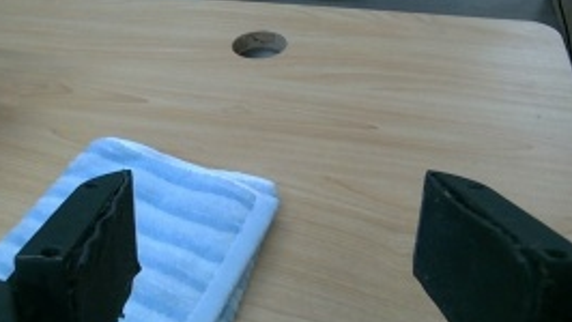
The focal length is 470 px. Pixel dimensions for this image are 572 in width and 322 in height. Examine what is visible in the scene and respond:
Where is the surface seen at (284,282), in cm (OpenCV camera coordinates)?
(-0.1, 6.3, 24.1)

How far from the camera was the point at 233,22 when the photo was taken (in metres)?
0.457

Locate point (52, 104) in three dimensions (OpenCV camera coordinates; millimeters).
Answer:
(-189, -46, 361)

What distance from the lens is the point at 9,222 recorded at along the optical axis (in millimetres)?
269

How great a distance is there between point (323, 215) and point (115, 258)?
0.658ft

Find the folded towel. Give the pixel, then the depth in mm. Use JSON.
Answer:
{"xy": [158, 226], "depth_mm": 248}

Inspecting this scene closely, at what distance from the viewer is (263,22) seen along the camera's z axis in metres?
0.455

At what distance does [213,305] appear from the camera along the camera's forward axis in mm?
213

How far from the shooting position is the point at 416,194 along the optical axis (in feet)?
0.942

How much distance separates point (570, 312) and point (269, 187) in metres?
0.208

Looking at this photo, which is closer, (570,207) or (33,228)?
(33,228)

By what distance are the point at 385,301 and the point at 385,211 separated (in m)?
0.060

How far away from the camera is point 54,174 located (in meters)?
0.300

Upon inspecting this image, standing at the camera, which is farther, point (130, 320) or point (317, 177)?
point (317, 177)

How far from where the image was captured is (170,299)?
8.47 inches

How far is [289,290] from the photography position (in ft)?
0.780

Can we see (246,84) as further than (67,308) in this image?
Yes

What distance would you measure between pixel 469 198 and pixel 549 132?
281 millimetres
